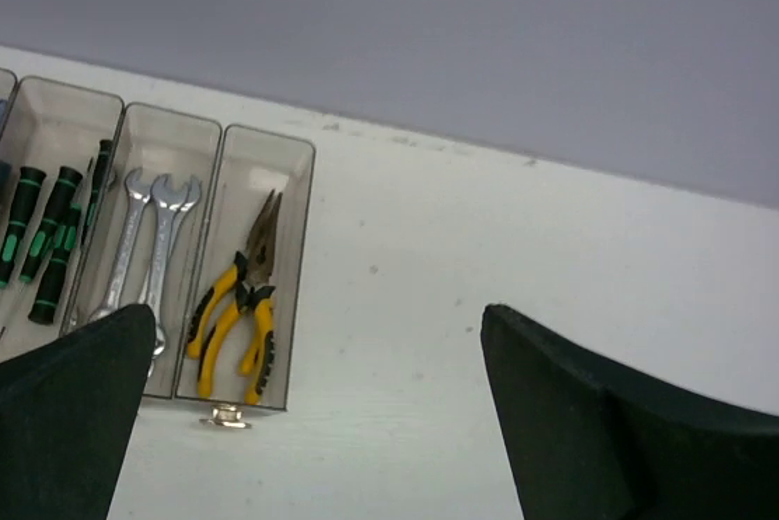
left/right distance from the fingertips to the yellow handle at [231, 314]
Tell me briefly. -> Roughly 3.1 in to the left for the yellow handle at [231, 314].
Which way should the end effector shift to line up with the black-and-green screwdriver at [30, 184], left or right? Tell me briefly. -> Left.
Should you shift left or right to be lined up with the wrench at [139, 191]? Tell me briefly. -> Should be left.
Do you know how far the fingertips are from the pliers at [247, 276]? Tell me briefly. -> That's about 12.4 in.
